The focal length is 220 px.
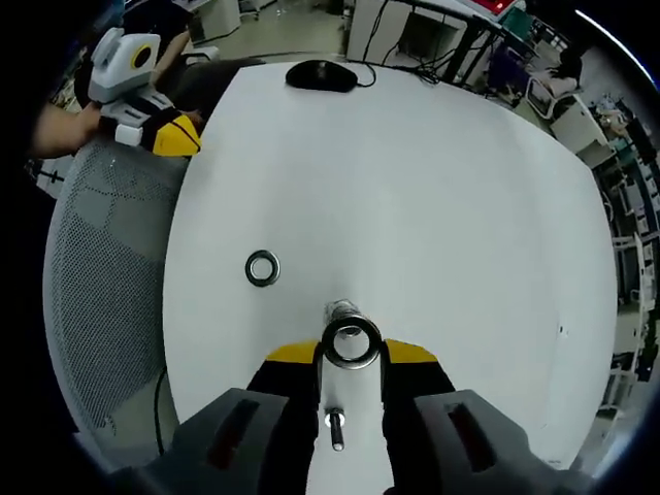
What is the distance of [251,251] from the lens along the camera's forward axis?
0.209 metres

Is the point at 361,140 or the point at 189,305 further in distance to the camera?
the point at 361,140

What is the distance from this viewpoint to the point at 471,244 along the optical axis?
0.234m

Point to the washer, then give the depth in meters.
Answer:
(350,343), 0.196 meters

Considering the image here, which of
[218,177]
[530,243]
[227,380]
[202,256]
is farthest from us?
[530,243]

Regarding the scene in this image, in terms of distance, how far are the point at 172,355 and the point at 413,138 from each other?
1.358ft

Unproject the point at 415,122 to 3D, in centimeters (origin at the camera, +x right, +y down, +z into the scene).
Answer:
(10.7, -18.6, 27.5)

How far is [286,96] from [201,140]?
14.3 centimetres

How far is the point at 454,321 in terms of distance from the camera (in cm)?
21.0

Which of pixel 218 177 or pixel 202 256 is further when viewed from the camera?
pixel 218 177

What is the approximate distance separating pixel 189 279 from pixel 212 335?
0.066 m

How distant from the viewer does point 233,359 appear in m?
0.180

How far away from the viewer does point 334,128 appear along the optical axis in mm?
256

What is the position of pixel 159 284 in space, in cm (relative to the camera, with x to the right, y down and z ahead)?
(-23.9, 4.9, 20.4)

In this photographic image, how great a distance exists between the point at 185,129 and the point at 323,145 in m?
0.164

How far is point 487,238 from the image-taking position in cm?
23.9

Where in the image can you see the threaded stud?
(339,311)

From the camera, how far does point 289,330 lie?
0.194 metres

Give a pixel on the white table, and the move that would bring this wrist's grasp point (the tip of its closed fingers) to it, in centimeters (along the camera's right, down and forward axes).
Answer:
(414,187), offset (7.3, -12.6, 11.7)

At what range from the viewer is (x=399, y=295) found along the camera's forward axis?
0.696 ft
